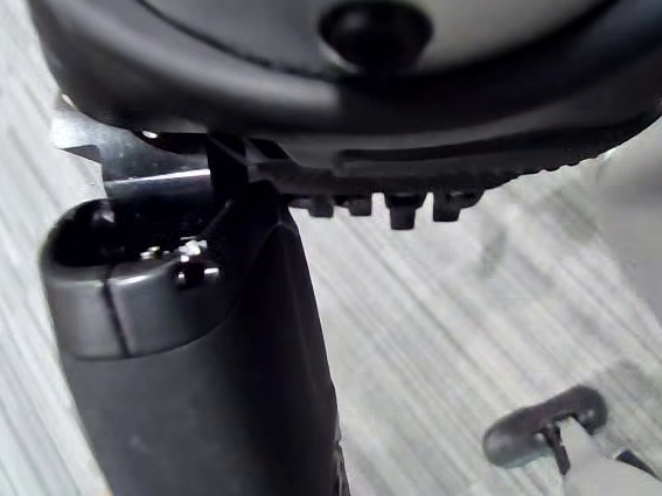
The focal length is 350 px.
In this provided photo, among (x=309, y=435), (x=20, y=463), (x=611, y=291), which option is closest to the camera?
(x=309, y=435)

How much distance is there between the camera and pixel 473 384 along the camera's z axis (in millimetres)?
620

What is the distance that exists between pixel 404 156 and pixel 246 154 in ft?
0.092

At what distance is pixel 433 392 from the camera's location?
2.111 feet

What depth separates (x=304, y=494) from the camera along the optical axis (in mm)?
67

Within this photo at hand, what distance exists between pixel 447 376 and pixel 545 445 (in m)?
0.175

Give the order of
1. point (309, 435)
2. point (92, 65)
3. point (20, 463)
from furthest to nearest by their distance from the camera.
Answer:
point (20, 463)
point (309, 435)
point (92, 65)

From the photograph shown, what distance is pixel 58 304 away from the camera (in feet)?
0.156

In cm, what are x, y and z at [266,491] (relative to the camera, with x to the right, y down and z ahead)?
(-1.1, 4.2, 6.1)

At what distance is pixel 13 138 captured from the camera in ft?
3.086

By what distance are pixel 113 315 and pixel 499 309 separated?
25.35 inches

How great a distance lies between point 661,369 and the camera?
1.745ft

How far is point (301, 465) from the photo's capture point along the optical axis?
64 mm

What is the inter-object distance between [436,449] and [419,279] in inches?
12.64

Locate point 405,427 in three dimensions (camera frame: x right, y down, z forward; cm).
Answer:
(14.3, 34.3, 67.0)

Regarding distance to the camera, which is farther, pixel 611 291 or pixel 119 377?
pixel 611 291

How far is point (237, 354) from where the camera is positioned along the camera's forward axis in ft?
0.172

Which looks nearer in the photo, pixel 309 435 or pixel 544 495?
pixel 309 435

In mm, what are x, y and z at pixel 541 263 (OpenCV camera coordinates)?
(348, 26, 572)

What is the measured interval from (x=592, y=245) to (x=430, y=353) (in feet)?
1.049

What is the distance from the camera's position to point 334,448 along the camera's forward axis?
0.090 m

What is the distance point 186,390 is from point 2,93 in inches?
50.41

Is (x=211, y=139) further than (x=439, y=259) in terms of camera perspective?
No
